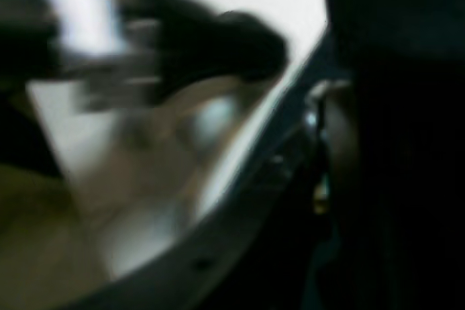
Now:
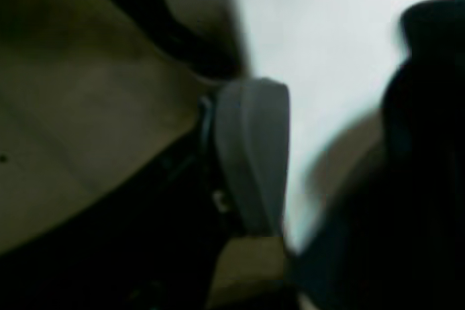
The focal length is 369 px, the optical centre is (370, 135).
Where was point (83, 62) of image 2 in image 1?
[43, 236]
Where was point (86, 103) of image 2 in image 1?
[56, 274]
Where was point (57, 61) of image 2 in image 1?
[18, 245]
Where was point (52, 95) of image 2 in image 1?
[22, 280]
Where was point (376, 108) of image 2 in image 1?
hidden
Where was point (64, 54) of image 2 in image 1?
[22, 236]
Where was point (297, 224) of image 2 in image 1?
out of view
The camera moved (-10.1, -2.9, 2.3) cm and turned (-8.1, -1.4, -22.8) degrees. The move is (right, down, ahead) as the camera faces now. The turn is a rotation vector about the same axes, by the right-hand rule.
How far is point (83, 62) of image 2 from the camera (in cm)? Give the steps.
Same point in image 1: (43, 236)
Lens distortion: too large to triangulate
Estimated depth: about 105.9 cm
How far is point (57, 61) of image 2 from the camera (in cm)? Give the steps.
Same point in image 1: (18, 245)
Lens distortion: too large to triangulate
Estimated depth: about 107.0 cm
